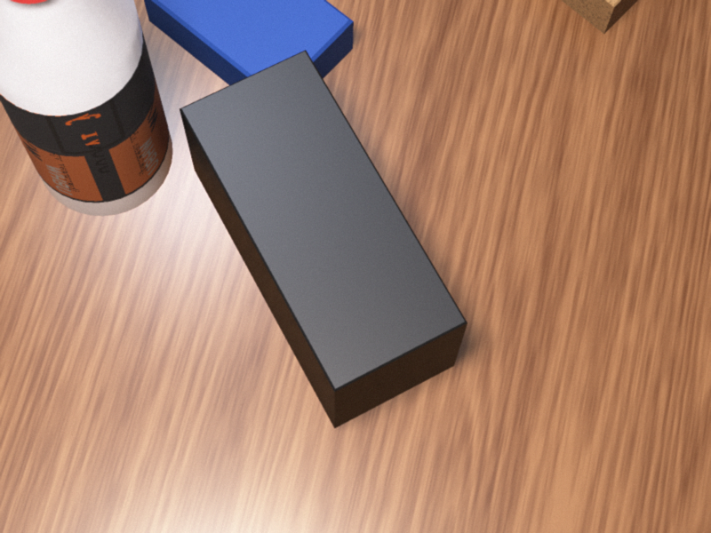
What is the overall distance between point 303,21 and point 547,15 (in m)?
0.116

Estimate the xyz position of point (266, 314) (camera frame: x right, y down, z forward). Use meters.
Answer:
(-0.038, 0.020, 0.558)

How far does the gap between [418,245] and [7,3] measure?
17.2 cm

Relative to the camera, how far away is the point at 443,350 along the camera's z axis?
515mm

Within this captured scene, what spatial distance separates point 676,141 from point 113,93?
0.832 feet

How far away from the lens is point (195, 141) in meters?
0.525

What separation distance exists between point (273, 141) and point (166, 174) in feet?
0.257

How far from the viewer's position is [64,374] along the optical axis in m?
0.548

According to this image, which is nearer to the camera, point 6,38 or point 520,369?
point 6,38

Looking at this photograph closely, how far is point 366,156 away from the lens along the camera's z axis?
0.516 meters

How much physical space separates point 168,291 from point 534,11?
0.694ft

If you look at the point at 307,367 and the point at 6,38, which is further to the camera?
the point at 307,367

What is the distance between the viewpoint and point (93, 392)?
546 mm

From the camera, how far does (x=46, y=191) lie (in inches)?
22.67

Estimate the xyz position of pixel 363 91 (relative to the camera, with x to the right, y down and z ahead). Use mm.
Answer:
(4, -79, 594)

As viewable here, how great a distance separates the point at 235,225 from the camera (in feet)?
1.745

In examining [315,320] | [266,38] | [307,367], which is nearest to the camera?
[315,320]

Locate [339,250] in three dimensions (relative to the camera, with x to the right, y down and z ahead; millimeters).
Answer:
(-6, -6, 503)

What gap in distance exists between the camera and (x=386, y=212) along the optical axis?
1.669 feet

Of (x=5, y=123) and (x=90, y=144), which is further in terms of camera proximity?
(x=5, y=123)

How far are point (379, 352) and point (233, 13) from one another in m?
0.177

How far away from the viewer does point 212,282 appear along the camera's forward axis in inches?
22.15

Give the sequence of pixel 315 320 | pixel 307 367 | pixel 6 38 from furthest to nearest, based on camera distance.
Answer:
pixel 307 367
pixel 315 320
pixel 6 38
